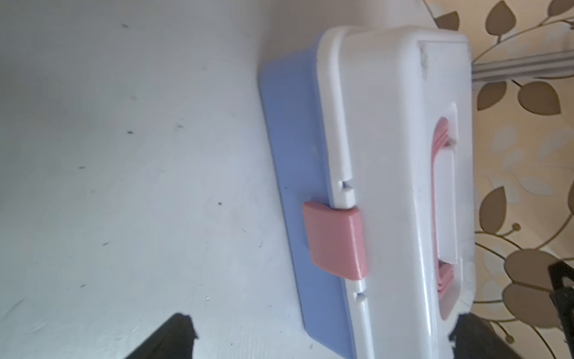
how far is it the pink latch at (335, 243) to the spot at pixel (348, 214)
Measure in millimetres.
About 25 mm apart.

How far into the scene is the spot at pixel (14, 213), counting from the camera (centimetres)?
That's 14.9 cm.

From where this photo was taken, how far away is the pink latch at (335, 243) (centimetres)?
It's about 20.5 cm away.

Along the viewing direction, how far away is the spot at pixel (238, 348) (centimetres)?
It's about 23.9 cm away.

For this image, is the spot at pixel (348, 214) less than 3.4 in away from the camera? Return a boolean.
false

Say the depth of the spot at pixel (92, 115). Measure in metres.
Around 0.164 m.

